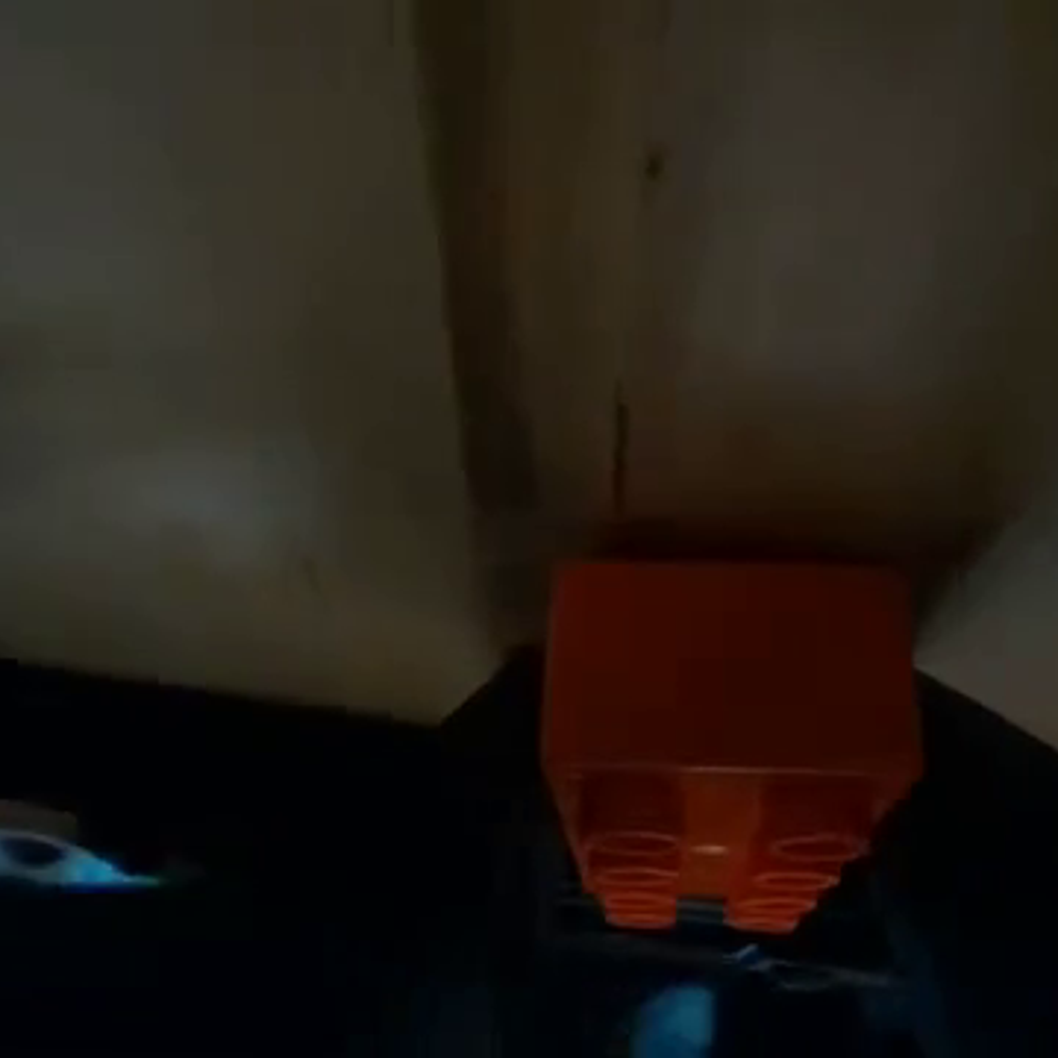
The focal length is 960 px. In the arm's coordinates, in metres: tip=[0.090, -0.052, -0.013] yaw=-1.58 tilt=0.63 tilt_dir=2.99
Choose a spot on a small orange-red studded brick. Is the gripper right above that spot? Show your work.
Small orange-red studded brick: pixel (724, 706)
Going straight down, the gripper lands at: (724, 703)
Gap right in the image ≈ -0.001 m
Gap up in the image ≈ 0.028 m
Image right, in the arm's axes = (cos(yaw), sin(yaw)) = (cos(-1.58), sin(-1.58)) = (-0.009, -1.000)
Image up, in the arm's axes = (-sin(yaw), cos(yaw)) = (1.000, -0.009)
Move = gap right * image right + gap up * image up = -0.001 * (-0.009, -1.000) + 0.028 * (1.000, -0.009) = (0.028, 0.001) m
Goal = tip + move = (0.090, -0.052) + (0.028, 0.001) = (0.118, -0.051) m
Length of the move = sqrt(0.028^2 + 0.001^2) = 0.028 m
Lined up (within 0.02 m)? 0.028 >= 0.02, so no
